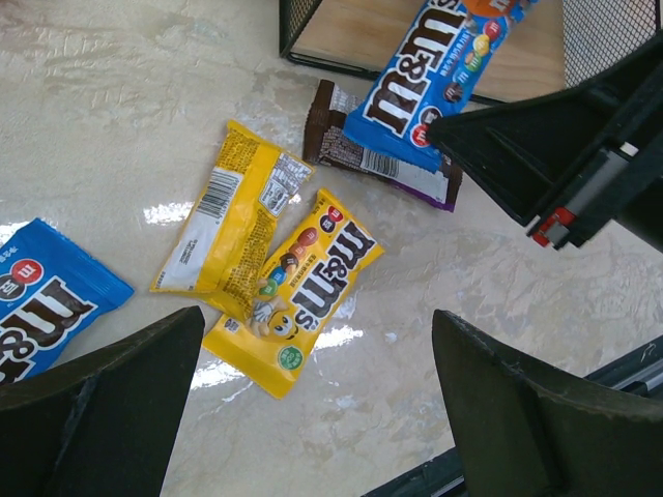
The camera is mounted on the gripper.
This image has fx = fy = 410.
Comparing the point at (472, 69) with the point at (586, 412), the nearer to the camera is the point at (586, 412).
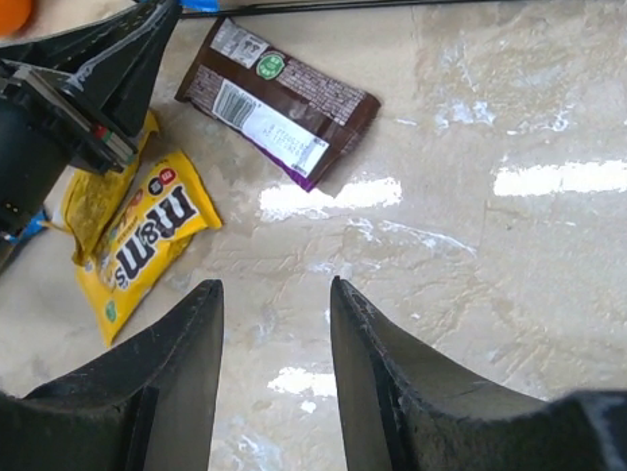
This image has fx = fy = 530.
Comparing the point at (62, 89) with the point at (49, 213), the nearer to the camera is the point at (62, 89).
